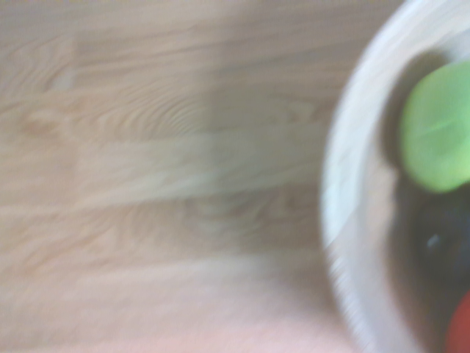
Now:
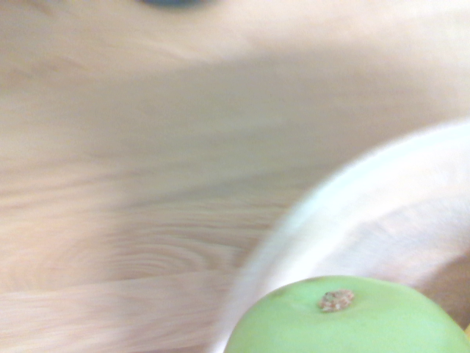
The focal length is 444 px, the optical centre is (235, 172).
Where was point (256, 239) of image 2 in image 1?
[334, 96]
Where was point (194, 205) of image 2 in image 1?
[278, 69]
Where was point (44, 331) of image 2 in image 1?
[147, 175]
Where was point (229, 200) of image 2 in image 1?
[309, 65]
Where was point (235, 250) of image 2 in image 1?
[315, 106]
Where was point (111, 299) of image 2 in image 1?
[208, 148]
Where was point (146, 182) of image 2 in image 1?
[236, 50]
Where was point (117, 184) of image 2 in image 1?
[211, 51]
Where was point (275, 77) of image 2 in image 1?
out of view
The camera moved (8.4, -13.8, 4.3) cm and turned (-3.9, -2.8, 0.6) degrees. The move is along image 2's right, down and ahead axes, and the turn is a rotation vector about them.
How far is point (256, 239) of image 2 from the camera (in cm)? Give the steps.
In image 1: (334, 96)
Lens distortion: small
With the camera's turn undone = (334, 96) rotated by (3.9, 2.8, -0.6) degrees = (358, 62)
Shift in y = 62 − 239 = -177 px
Pixels from centre = 62 − 172 = -110 px
Depth = (focal length × move down − pixels from centre × move ahead) ÷ shift = (444 × (-13.8) − (-110) × 4.3) ÷ (-177) = (-6127.2 − (-473)) ÷ (-177) = -5654.2 ÷ (-177) = 31.9 cm
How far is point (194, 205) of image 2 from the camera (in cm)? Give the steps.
In image 1: (278, 69)
Lens distortion: small
With the camera's turn undone = (278, 69) rotated by (3.9, 2.8, -0.6) degrees = (300, 35)
Shift in y = 35 − 205 = -170 px
Pixels from centre = 35 − 172 = -137 px
Depth = (focal length × move down − pixels from centre × move ahead) ÷ shift = (444 × (-13.8) − (-137) × 4.3) ÷ (-170) = (-6127.2 − (-589.1)) ÷ (-170) = -5538.1 ÷ (-170) = 32.6 cm
